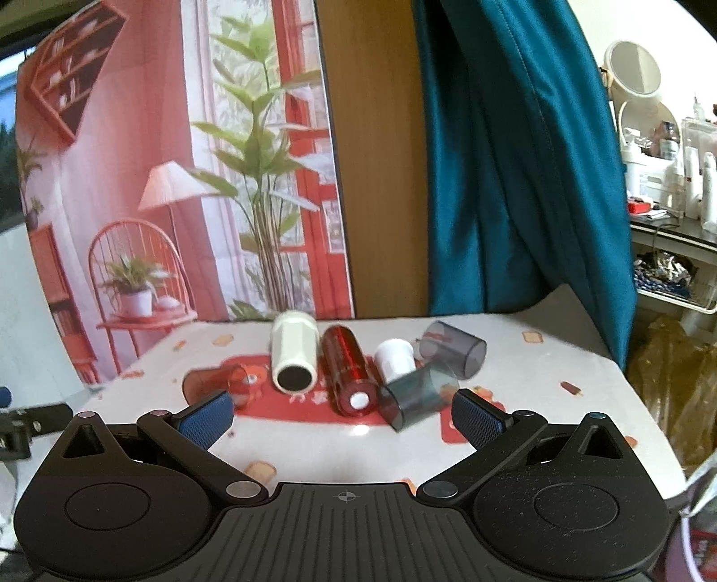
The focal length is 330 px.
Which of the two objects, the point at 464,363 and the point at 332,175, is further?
the point at 332,175

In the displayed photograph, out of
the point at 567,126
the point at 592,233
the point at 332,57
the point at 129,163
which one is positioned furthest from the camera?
the point at 129,163

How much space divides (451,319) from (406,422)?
1.160 feet

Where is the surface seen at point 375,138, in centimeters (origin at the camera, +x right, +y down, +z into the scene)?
(5.5, -40.0, 69.3)

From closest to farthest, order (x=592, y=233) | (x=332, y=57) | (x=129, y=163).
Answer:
(x=592, y=233), (x=332, y=57), (x=129, y=163)

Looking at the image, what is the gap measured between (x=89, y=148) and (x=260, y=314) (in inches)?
34.27

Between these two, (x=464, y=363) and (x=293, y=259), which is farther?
(x=293, y=259)

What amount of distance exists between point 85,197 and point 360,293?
1.032 m

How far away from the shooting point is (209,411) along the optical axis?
0.107 m

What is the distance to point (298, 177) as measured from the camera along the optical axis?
85.3 cm

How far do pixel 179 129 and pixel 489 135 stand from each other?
2.707 feet

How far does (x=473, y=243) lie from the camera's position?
2.048 feet

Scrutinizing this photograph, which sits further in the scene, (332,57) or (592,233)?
(332,57)

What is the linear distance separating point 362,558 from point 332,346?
506 millimetres

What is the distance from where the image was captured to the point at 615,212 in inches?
14.74

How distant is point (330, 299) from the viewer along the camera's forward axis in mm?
995

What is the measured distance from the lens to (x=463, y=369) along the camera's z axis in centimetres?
47.7

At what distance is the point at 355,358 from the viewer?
499 mm

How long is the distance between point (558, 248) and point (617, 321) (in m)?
0.166

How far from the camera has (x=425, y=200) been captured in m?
0.660

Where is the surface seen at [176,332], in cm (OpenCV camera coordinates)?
(-46.9, 5.3, 80.7)

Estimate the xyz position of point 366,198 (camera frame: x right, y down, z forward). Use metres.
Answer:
(0.037, -0.281, 0.793)

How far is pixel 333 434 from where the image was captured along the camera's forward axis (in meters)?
0.429
